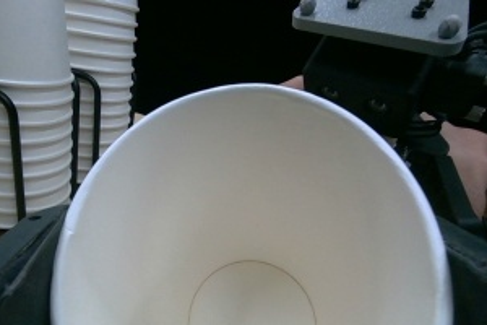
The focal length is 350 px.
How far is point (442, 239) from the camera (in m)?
0.07
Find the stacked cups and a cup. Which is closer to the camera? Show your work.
Stacked cups: at (2, 122), depth ≈ 24.5 cm
Cup: at (252, 244), depth ≈ 11.9 cm
Comparison: 11.9 < 24.5
Answer: cup
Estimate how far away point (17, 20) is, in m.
0.23
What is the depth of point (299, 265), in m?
0.11
